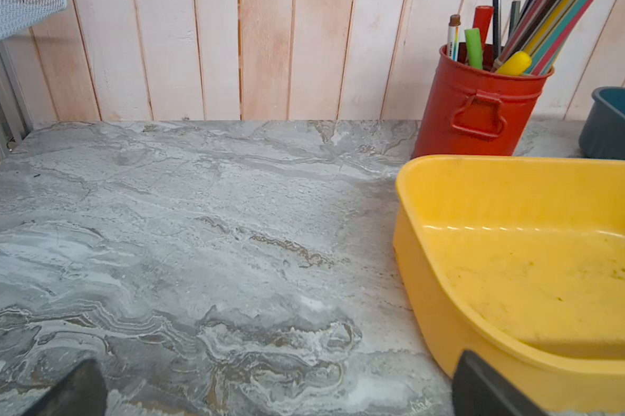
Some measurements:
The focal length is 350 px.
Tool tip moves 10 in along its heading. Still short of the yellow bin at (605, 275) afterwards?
nope
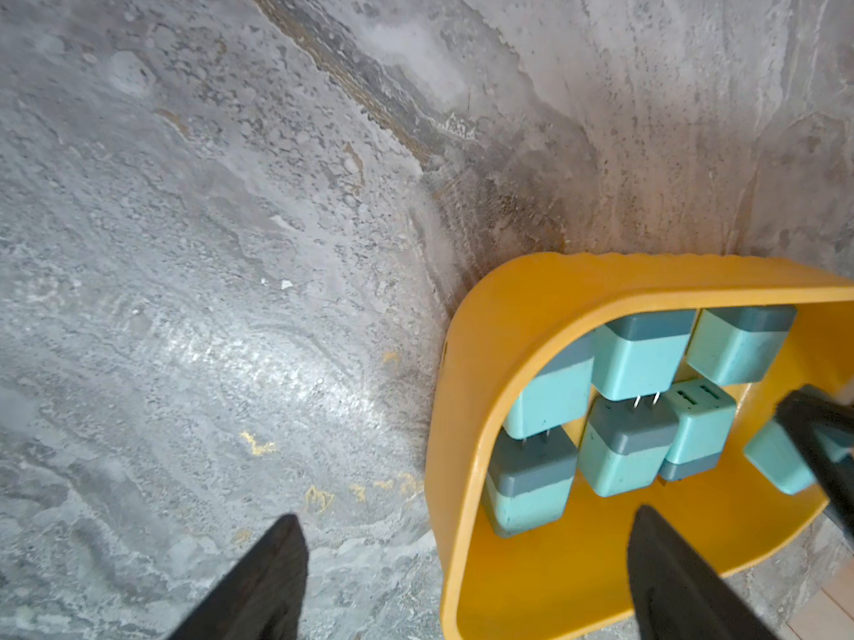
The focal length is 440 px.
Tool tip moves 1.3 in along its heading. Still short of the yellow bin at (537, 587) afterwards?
yep
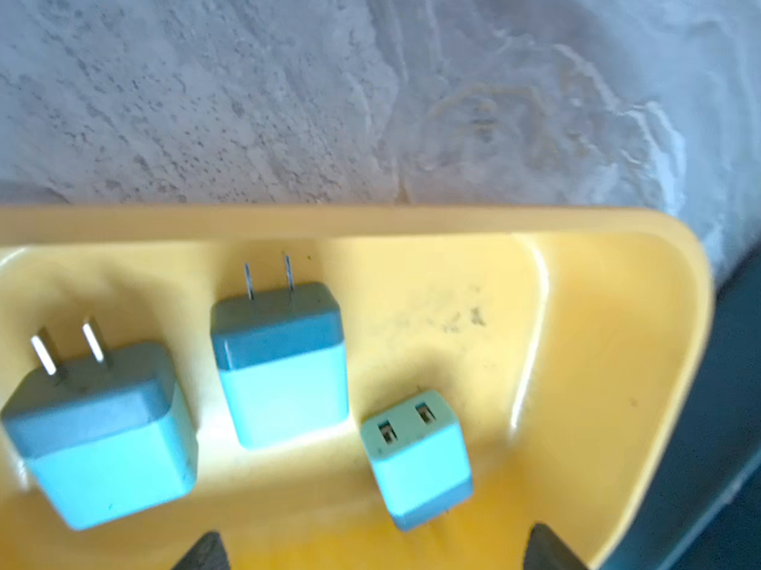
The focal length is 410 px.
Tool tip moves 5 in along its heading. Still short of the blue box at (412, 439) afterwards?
nope
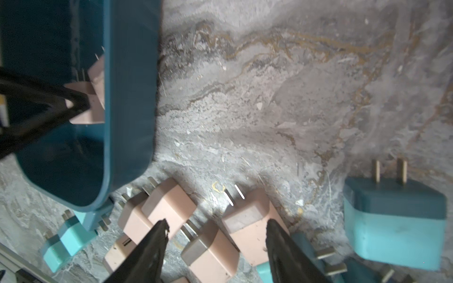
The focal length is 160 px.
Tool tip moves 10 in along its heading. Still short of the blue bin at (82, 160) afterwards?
nope
